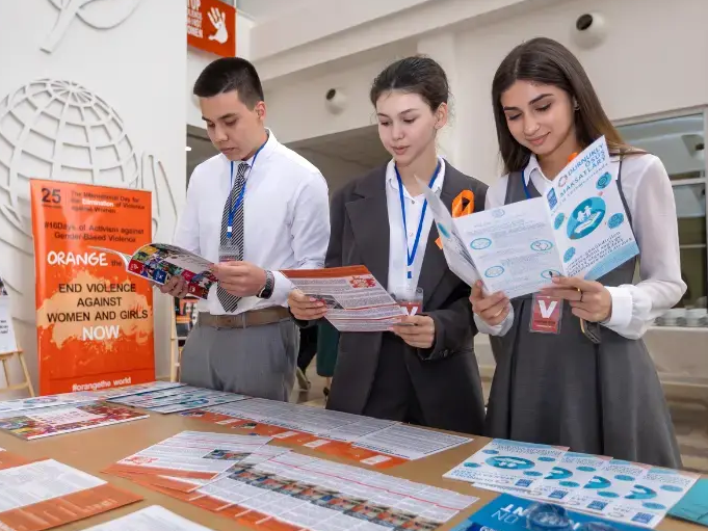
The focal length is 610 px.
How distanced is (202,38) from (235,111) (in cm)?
541

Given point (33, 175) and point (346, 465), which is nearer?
point (346, 465)

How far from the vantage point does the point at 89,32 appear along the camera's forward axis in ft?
15.0

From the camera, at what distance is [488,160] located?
6.95 meters

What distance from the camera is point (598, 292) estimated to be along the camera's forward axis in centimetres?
127

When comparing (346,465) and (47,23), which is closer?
(346,465)

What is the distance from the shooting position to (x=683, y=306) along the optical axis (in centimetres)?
602

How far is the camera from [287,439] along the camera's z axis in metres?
1.32

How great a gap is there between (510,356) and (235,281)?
0.78 metres

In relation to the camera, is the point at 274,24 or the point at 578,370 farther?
the point at 274,24

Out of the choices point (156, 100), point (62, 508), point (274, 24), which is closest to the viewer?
point (62, 508)

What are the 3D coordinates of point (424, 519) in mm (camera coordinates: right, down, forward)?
(101, 366, 900)

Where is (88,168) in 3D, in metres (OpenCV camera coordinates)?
(-2.00, -0.73, 4.46)

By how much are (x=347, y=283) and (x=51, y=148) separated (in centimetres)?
368

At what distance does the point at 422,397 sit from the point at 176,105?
427cm

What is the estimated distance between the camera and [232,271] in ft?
5.76

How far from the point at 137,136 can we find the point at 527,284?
4267mm

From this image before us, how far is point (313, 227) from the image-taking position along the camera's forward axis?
216 cm

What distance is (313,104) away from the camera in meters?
8.30

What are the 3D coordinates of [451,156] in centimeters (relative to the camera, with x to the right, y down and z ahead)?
(107, -121, 701)

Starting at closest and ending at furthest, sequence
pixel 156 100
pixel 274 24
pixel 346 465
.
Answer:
pixel 346 465, pixel 156 100, pixel 274 24

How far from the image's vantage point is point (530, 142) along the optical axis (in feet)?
4.88

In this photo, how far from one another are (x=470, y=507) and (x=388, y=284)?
0.86 m
